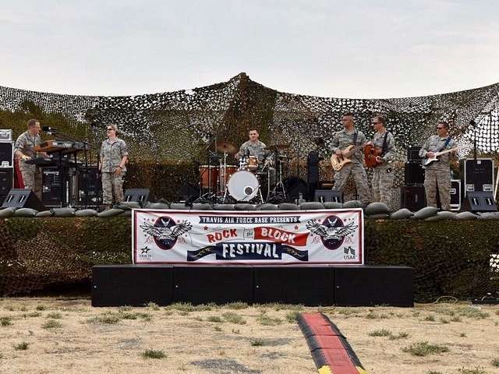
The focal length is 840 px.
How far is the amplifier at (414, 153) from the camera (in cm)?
1662.5
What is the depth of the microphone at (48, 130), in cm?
1296.9
